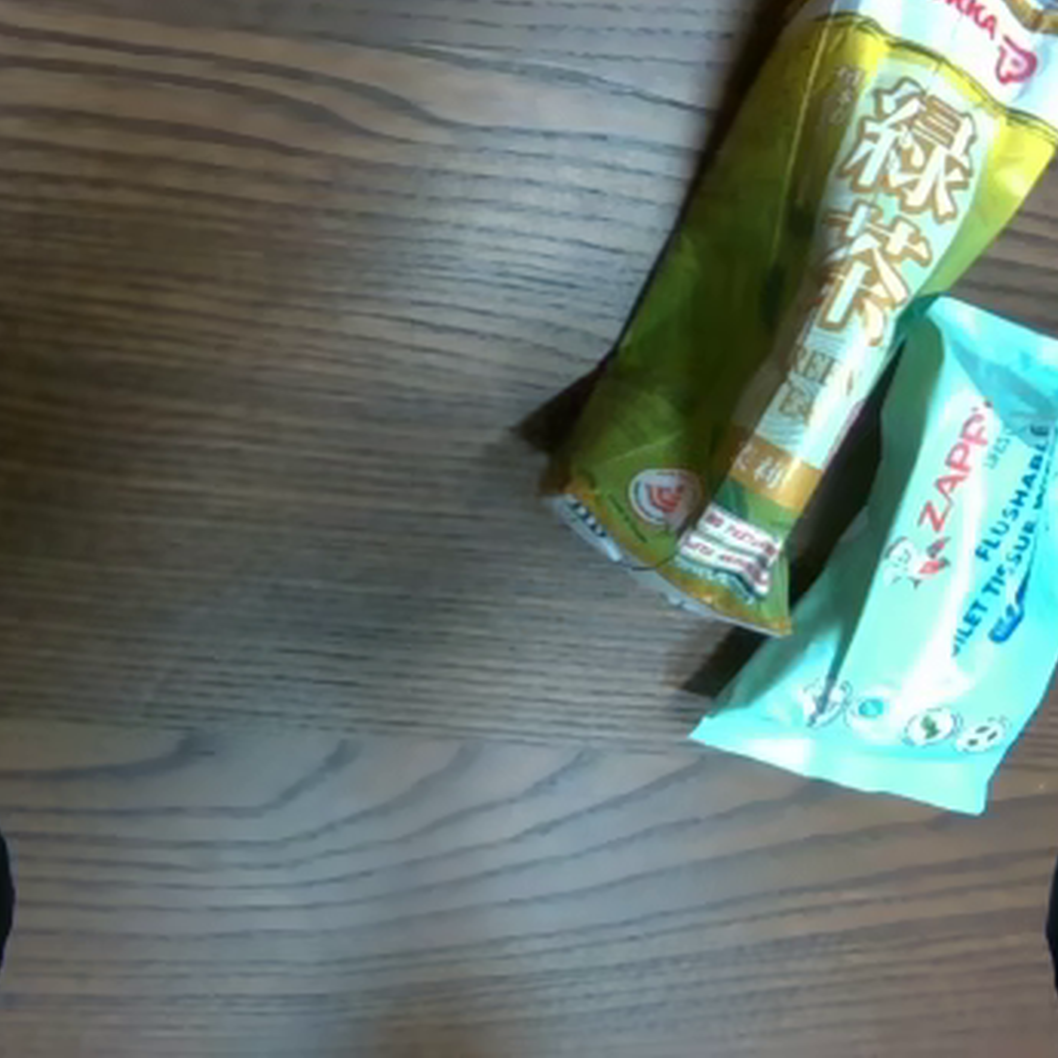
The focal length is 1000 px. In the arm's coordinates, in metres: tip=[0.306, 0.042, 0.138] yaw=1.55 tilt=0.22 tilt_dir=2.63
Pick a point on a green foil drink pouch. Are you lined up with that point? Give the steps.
Green foil drink pouch: pixel (927, 78)
Going straight down, the gripper lands at: (445, 489)
Gap right in the picture ≈ 0.082 m
Gap up in the picture ≈ 0.086 m
Picture right, in the arm's axes = (cos(yaw), sin(yaw)) = (cos(1.55), sin(1.55)) = (0.021, 1.000)
Picture up, in the arm's axes = (-sin(yaw), cos(yaw)) = (-1.000, 0.021)
Move = gap right × picture right + gap up × picture up = 0.082 × (0.021, 1.000) + 0.086 × (-1.000, 0.021) = (-0.084, 0.084) m
New position = tip + move = (0.306, 0.042) + (-0.084, 0.084) = (0.222, 0.126) m
Distance to move = √((-0.084)² + 0.084²) = 0.119 m
Lined up (within 0.02 m)? 0.119 ≥ 0.02, so no
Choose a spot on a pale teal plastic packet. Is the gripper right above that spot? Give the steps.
Pale teal plastic packet: pixel (881, 703)
Going straight down, the gripper lands at: (445, 489)
Gap right in the picture ≈ 0.100 m
Gap up in the picture ≈ -0.046 m
Picture right, in the arm's axes = (cos(yaw), sin(yaw)) = (cos(1.55), sin(1.55)) = (0.021, 1.000)
Picture up, in the arm's axes = (-sin(yaw), cos(yaw)) = (-1.000, 0.021)
Move = gap right × picture right + gap up × picture up = 0.100 × (0.021, 1.000) + (-0.046) × (-1.000, 0.021) = (0.048, 0.099) m
New position = tip + move = (0.306, 0.042) + (0.048, 0.099) = (0.354, 0.141) m
Distance to move = √(0.048² + 0.099²) = 0.110 m
Lined up (within 0.02 m)? 0.110 ≥ 0.02, so no
